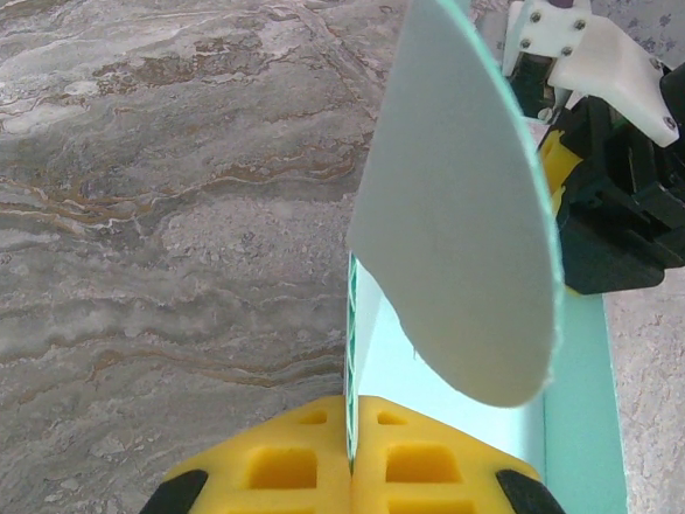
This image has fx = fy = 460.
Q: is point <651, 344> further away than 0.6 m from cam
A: Nope.
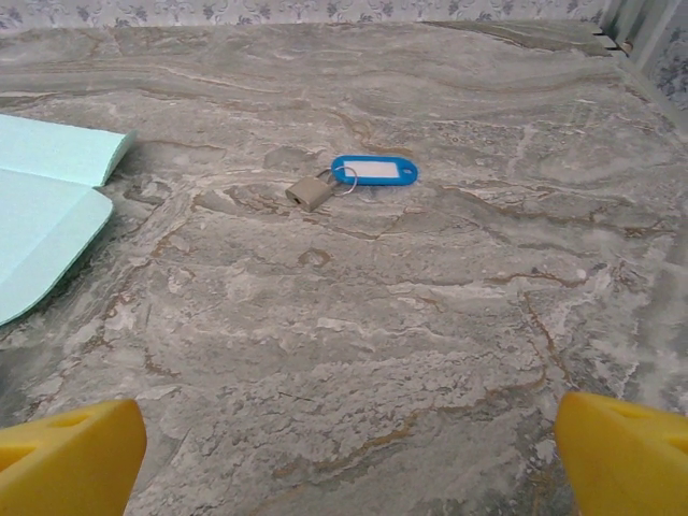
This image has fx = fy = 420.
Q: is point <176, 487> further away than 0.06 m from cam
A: Yep.
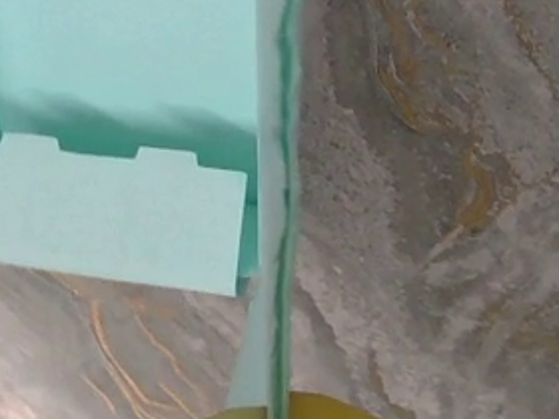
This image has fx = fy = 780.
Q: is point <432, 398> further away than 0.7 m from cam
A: Nope.
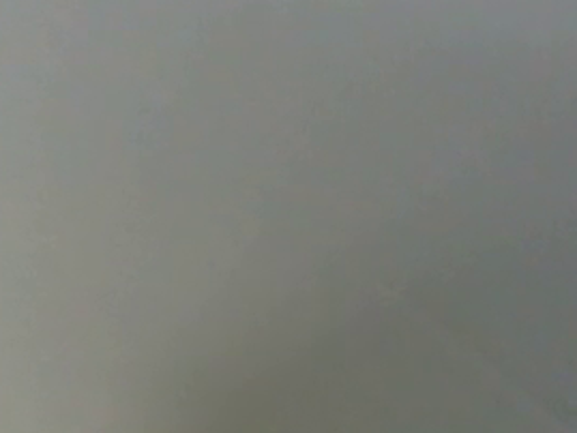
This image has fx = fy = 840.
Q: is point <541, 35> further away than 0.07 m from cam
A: Yep.
